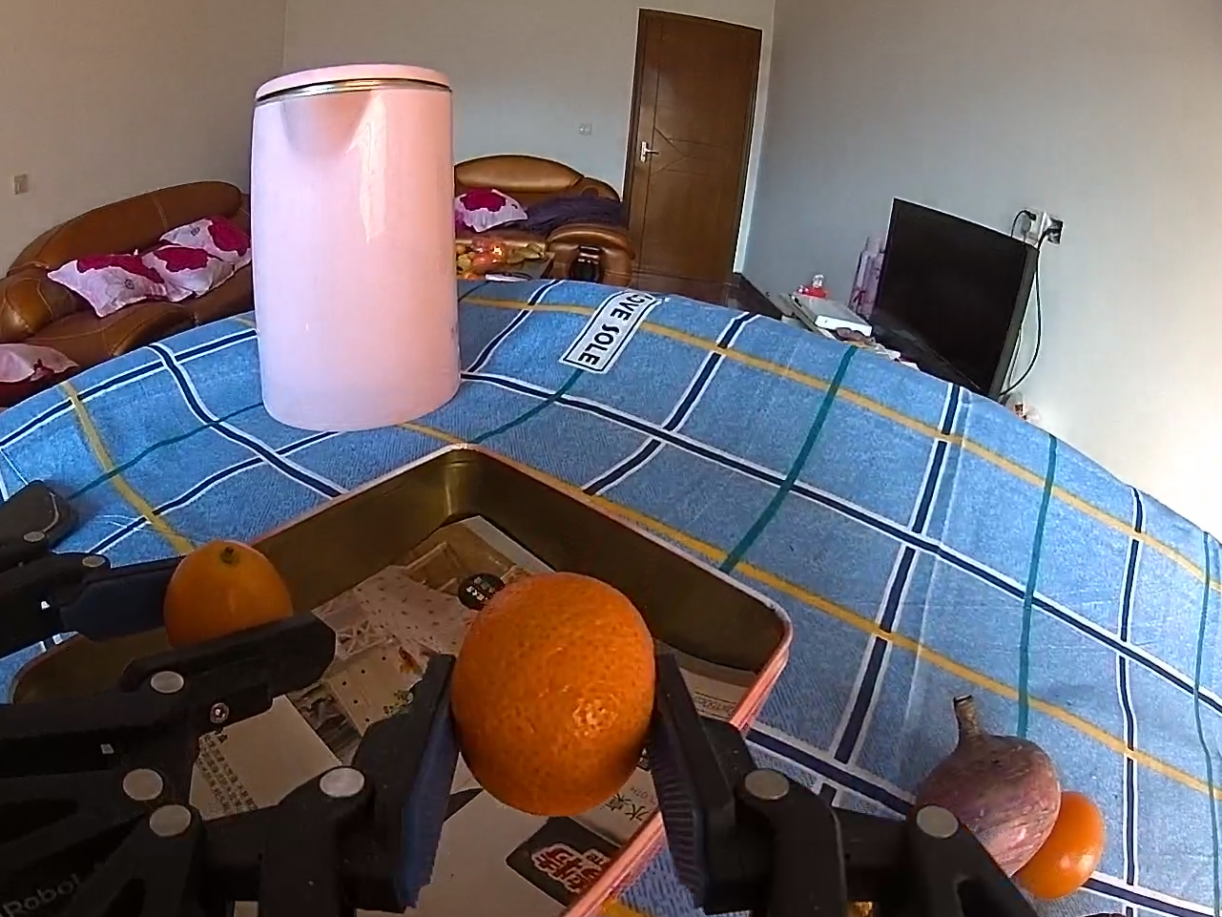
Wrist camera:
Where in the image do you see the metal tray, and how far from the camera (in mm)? <731, 603>, 177 mm
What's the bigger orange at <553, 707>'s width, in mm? Just about 35 mm.
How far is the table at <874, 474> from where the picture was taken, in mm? It's roughly 292 mm from the lens.
